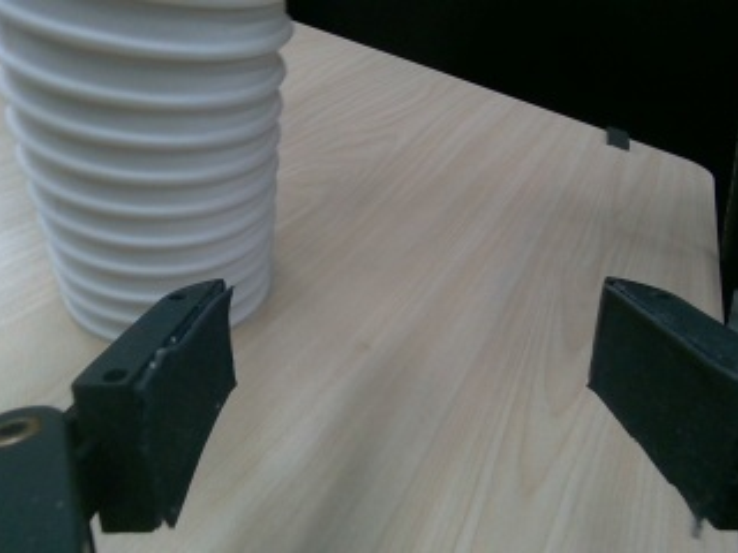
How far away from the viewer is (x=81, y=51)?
0.407 feet

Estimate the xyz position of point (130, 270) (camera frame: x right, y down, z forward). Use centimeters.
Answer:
(-7.9, -0.2, 16.5)

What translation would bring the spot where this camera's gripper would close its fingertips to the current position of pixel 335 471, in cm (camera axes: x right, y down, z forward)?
(-2.0, 5.8, 5.3)

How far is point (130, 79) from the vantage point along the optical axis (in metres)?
0.13

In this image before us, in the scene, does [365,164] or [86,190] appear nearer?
[86,190]

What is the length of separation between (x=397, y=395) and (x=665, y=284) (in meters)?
0.19

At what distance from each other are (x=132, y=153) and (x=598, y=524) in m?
0.19

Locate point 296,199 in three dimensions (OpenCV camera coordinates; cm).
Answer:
(-4.2, -4.5, 28.9)

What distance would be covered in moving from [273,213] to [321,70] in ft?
1.04

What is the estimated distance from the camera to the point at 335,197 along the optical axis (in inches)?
11.75

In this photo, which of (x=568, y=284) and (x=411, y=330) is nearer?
(x=411, y=330)

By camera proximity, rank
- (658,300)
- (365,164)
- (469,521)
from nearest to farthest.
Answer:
1. (658,300)
2. (469,521)
3. (365,164)

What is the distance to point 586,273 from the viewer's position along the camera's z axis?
0.941 ft

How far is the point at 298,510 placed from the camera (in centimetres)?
15.5

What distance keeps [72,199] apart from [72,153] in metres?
0.02

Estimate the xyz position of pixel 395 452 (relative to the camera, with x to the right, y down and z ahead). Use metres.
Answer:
(0.009, 0.062, 0.176)

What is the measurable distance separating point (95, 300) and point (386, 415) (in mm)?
113

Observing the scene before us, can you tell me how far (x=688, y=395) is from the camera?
7.3 cm

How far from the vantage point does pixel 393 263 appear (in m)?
0.26

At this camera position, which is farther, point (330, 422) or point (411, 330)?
point (411, 330)

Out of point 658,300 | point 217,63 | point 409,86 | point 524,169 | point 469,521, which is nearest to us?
point 658,300

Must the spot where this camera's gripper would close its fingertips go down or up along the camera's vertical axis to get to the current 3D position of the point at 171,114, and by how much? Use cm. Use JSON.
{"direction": "up", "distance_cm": 5.2}

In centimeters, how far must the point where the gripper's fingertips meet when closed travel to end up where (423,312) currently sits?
12.3

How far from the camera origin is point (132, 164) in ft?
0.47

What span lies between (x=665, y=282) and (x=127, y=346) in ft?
1.00

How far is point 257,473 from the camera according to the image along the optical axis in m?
0.16

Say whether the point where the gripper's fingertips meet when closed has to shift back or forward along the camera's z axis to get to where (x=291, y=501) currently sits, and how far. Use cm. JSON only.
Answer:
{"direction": "forward", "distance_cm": 4.3}
